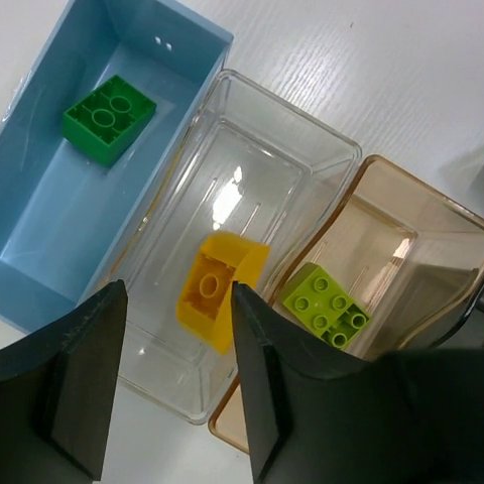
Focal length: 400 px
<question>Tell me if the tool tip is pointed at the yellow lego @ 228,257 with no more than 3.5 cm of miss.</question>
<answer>No.</answer>
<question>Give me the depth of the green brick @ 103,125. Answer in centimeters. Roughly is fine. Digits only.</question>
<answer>22</answer>
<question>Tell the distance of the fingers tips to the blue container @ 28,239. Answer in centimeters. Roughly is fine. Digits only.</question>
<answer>14</answer>
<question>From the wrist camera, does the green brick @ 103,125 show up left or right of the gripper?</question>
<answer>left</answer>
